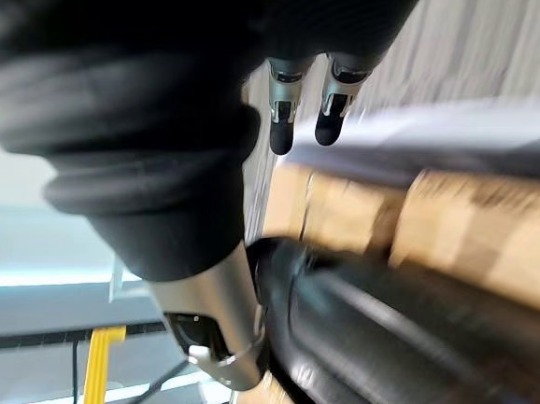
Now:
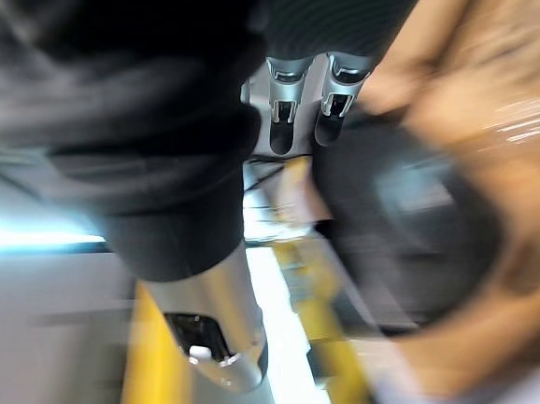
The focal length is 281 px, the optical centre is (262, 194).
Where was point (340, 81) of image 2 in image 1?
on the gripper
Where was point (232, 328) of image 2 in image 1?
on the gripper
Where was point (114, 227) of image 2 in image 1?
on the gripper
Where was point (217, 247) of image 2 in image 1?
on the gripper
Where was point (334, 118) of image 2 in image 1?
on the gripper
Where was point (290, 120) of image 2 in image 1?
on the gripper
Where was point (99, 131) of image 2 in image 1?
on the gripper
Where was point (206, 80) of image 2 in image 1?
on the gripper
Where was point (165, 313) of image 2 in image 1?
on the gripper
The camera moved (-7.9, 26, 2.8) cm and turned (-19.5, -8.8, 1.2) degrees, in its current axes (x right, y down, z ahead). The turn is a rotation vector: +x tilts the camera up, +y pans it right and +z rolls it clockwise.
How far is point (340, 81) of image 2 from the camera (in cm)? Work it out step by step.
Same point in image 1: it moves with the camera, so can't triangulate
Depth by eye ≈ 13.3 cm
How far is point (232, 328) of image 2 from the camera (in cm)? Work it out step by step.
Same point in image 1: it moves with the camera, so can't triangulate
Depth by eye ≈ 9.0 cm
